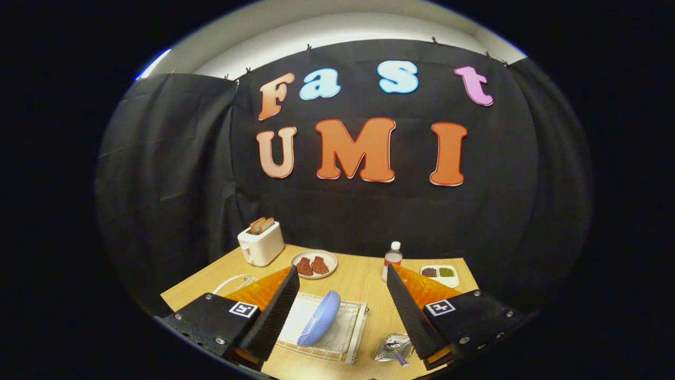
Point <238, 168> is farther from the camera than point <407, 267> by 33.3 cm.
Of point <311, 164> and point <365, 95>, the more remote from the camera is point <311, 164>.
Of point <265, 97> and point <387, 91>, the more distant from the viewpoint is point <265, 97>.
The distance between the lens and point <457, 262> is 56.1 cm.
